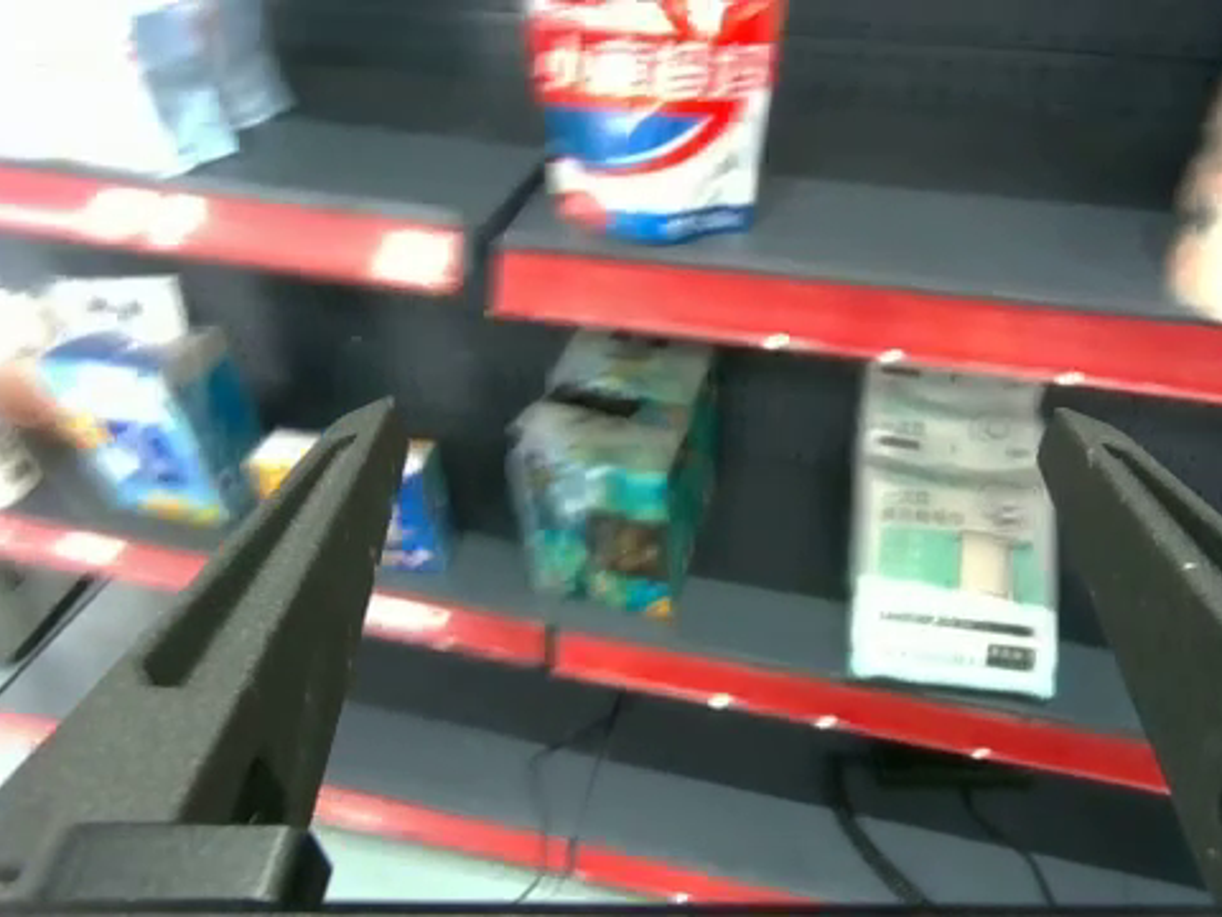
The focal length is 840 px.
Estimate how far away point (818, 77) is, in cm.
68.3
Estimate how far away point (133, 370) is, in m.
0.738
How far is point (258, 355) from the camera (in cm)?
99.8
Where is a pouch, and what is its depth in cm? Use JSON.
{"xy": [655, 103], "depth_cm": 48.2}
